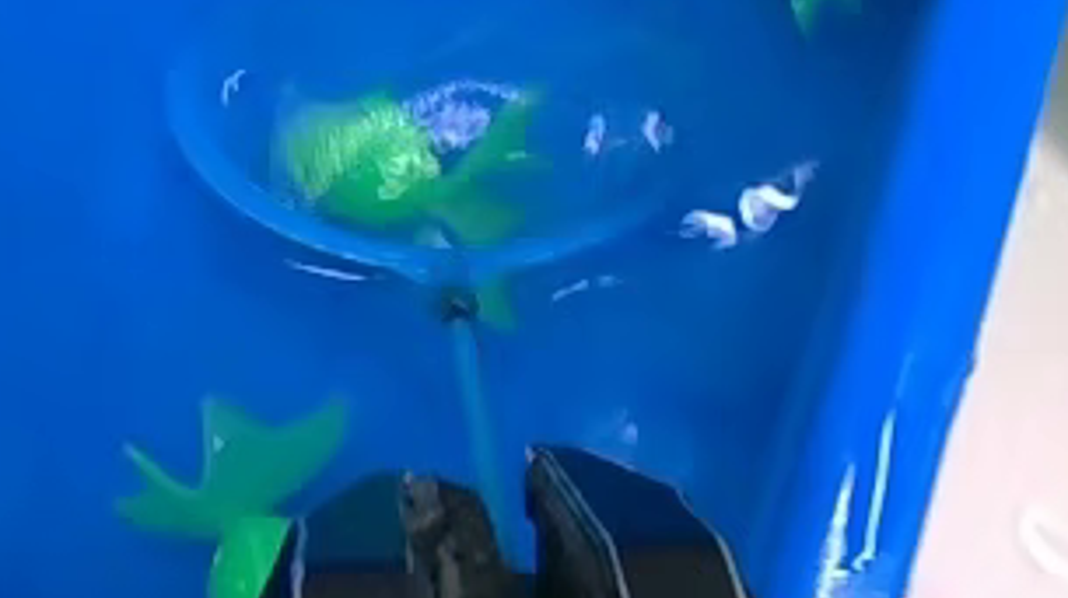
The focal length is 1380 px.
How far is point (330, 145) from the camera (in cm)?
18.6
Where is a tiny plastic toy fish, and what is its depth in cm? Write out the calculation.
Pixel: (362, 159)
Edge pixels: (288, 171), (530, 171)
Span in the image = 530 - 288 = 242 px
True span ~ 3.3 cm
Depth = focal length * true span / span in the image = 1380 * 3.3 / 242 = 18.8 cm
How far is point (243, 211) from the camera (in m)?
0.185
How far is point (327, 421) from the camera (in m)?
0.178
